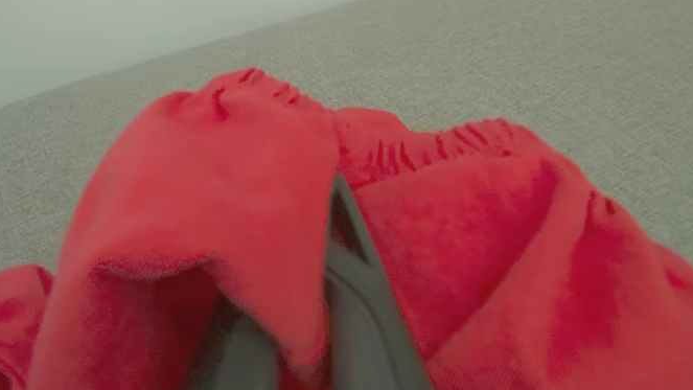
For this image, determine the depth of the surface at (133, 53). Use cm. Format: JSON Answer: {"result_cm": 48}
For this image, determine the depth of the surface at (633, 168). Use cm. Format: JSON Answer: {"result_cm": 31}
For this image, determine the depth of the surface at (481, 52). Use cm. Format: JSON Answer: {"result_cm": 38}
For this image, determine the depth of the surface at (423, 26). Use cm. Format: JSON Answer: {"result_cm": 38}
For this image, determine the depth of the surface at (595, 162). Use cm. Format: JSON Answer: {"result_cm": 31}
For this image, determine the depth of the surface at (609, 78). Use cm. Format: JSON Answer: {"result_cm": 37}
